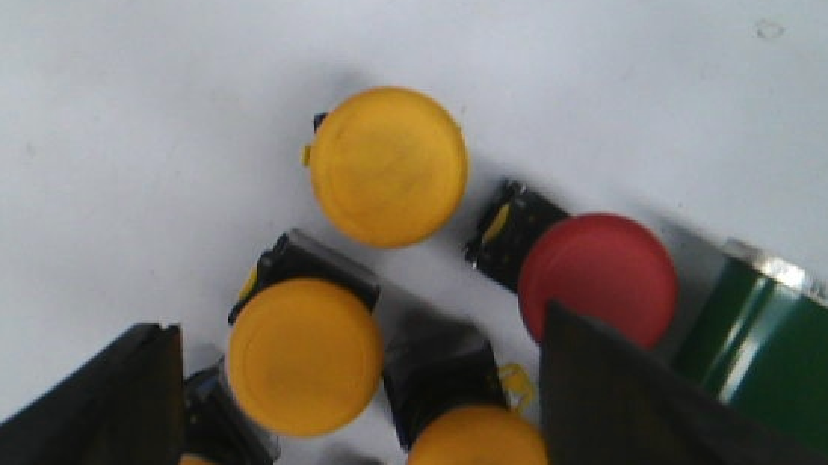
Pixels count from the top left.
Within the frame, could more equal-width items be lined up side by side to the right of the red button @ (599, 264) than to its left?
no
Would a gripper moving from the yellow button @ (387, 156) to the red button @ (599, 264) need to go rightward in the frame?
yes
